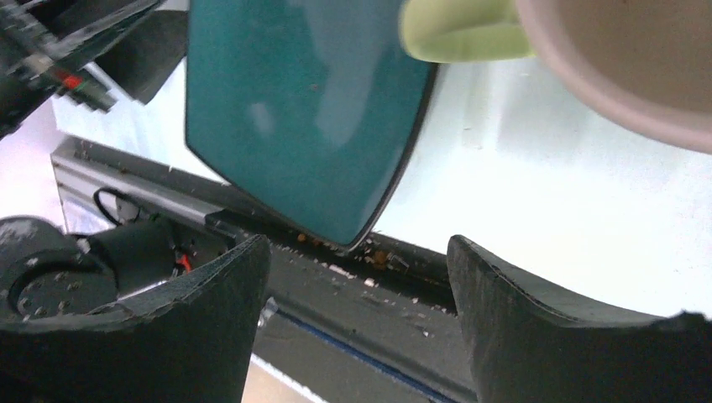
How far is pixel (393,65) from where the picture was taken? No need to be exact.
roughly 19cm
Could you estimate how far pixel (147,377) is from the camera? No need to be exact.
roughly 7cm
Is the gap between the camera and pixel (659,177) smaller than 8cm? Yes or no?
no
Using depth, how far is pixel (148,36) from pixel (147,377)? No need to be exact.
roughly 27cm
